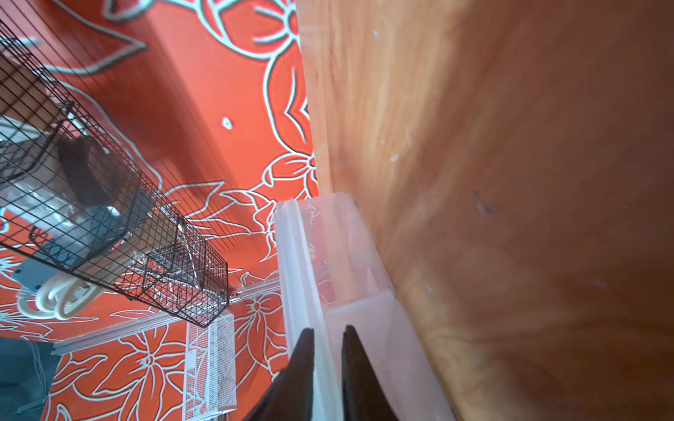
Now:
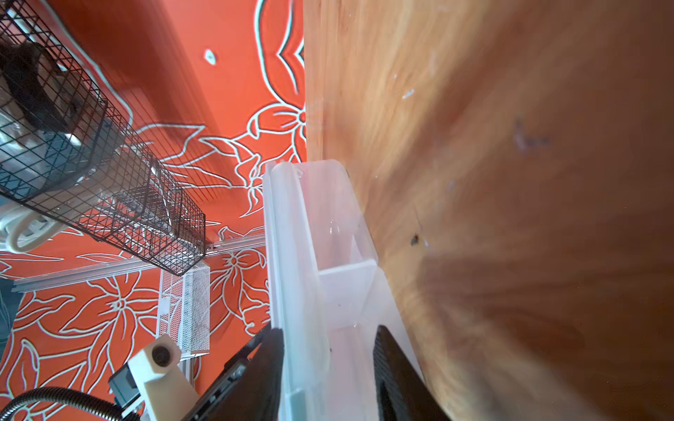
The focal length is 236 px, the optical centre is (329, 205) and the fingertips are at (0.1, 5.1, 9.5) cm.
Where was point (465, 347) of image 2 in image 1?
[478, 391]
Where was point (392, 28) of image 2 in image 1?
[375, 104]
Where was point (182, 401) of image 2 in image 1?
out of view
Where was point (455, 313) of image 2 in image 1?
[465, 357]
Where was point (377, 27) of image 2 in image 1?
[364, 101]
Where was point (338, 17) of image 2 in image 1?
[332, 87]
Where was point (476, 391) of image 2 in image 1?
out of view
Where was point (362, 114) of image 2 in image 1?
[361, 166]
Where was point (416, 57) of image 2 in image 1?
[396, 130]
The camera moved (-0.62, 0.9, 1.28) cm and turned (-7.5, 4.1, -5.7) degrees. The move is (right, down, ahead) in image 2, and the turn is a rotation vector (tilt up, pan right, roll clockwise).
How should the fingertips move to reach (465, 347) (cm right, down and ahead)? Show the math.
Match in image 1: (478, 391)
Lens distortion: small
With the camera's turn undone = (478, 391) rotated by (7.5, -4.1, 5.7) degrees = (429, 351)
Shift in x = 429 - 465 = -36 px
Pixels from centre = 429 - 329 = 100 px
Depth = (focal length · move right - pixels from centre · move ahead) / shift = (236 · (-0.62) - 100 · 1.28) / (-36) = (-146.32 - 128) / (-36) = -274.32 / (-36) = 7.6 cm
Right of the camera ≈ 4.4 cm
Down from the camera ≈ 4.3 cm
Offset = (right, down, depth) - fingertips = (4.4, 4.3, 7.6) - (0.1, 5.1, 9.5) = (4.3, -0.8, -1.9) cm
Would closing now pinch that exact spot? maybe
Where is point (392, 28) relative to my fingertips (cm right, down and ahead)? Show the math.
Match in image 1: (375, 104)
Lens distortion: small, but non-square pixels can throw off triangulation
Depth by eye ≈ 9.4 cm
Right of the camera ≈ 2.5 cm
Down from the camera ≈ -6.6 cm
Offset = (right, down, depth) - fingertips = (2.5, -6.6, 9.4) - (0.1, 5.1, 9.5) = (2.4, -11.7, -0.1) cm
Would closing now pinch that exact spot? no
